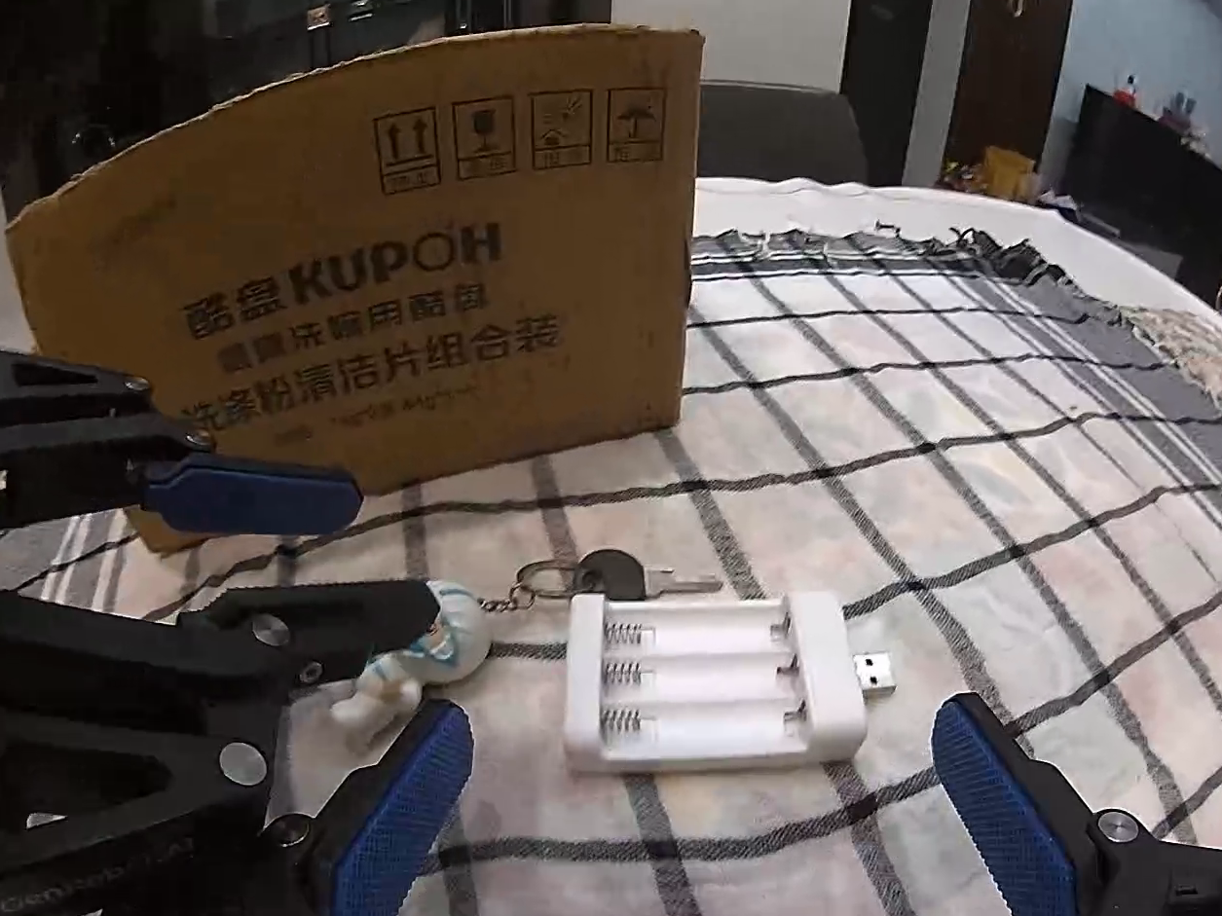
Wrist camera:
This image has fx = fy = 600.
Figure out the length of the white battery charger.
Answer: Around 0.075 m long.
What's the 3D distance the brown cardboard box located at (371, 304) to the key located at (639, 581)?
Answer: 0.120 m
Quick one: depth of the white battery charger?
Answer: Depth: 0.154 m.
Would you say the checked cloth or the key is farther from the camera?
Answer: The checked cloth is the farther one.
